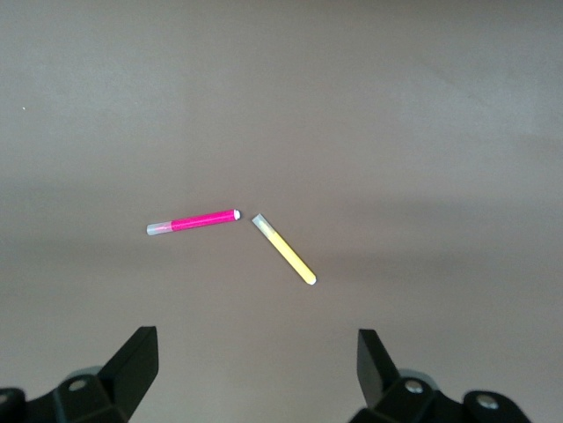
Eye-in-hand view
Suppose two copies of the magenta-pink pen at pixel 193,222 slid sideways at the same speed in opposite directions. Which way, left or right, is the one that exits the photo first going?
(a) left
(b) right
a
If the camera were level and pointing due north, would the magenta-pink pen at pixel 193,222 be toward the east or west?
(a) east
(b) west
b
